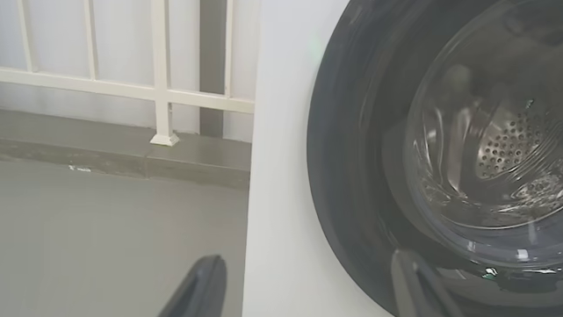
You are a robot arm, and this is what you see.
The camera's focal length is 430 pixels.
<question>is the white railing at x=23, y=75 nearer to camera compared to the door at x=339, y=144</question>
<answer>no</answer>
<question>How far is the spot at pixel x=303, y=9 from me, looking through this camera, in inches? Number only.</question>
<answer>16.0</answer>
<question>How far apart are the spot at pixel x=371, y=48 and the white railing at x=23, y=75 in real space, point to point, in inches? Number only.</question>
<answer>52.2</answer>
